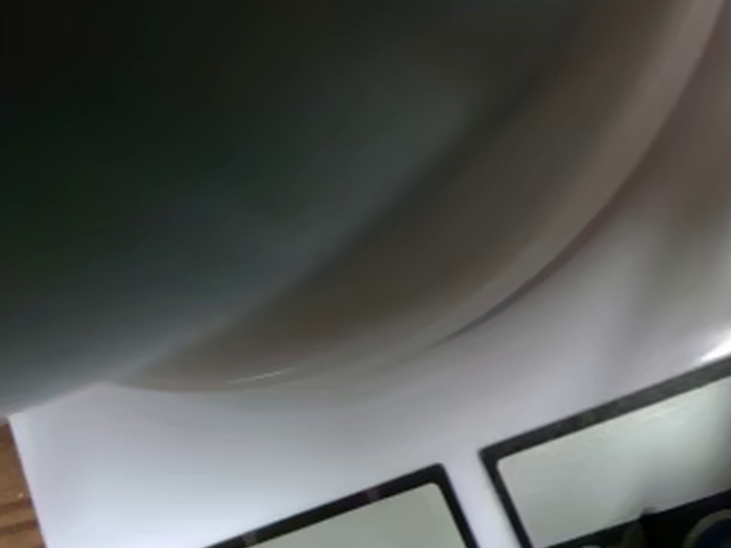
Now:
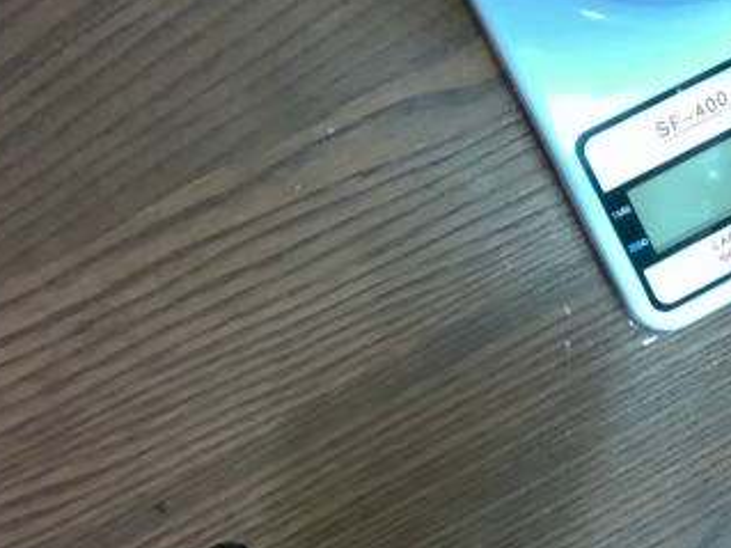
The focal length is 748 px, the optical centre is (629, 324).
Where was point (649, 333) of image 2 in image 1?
out of view
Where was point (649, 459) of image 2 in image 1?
out of view
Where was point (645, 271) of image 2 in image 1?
out of view
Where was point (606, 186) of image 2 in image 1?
out of view
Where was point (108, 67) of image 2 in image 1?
out of view
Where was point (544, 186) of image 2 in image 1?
out of view
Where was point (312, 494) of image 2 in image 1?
out of view
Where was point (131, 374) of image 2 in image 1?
out of view
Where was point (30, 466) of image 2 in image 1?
out of view
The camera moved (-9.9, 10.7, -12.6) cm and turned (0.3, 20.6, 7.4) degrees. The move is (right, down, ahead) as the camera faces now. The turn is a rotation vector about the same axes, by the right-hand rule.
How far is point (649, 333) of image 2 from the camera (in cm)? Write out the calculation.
In image 1: out of view, so can't triangulate
Estimated depth ≈ 23.1 cm
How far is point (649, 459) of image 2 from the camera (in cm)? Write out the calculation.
In image 1: out of view, so can't triangulate
Estimated depth ≈ 23.2 cm
